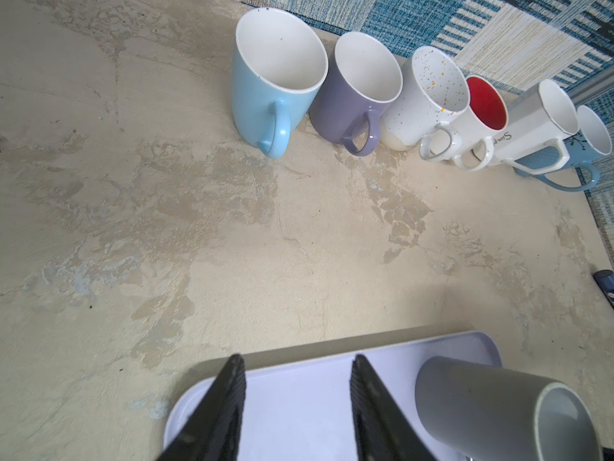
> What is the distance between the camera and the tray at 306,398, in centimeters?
24.9 centimeters
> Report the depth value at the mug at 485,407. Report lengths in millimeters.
228 millimeters
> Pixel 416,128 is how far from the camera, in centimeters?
32.2 centimeters
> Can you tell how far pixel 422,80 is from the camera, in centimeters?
35.3 centimeters
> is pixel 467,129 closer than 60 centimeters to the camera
Yes
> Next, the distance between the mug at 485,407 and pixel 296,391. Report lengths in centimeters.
16.4 centimeters
